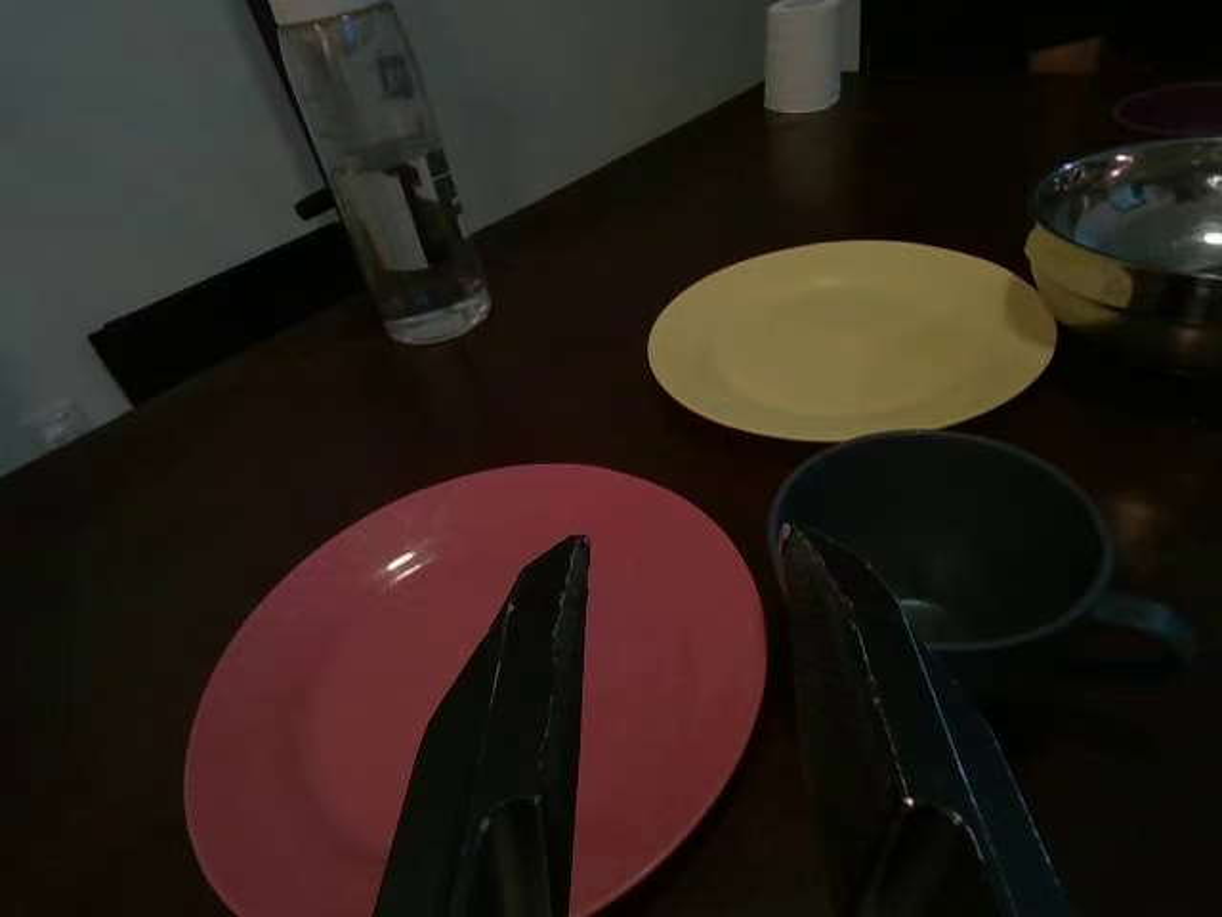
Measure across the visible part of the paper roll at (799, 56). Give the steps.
True size ≈ 7.1 cm
Endpoints: (766, 56), (841, 56)
Size in the image = 841 - 766 = 75 px
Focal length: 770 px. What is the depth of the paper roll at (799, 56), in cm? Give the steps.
Depth = focal length * true size / size in the image = 770 * 7.1 / 75 = 72.9 cm
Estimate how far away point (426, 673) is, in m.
0.28
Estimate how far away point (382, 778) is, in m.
0.25
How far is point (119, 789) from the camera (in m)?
0.26
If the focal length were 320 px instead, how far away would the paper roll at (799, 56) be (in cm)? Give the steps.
Depth = focal length * true size / size in the image = 320 * 7.1 / 75 = 30.3 cm
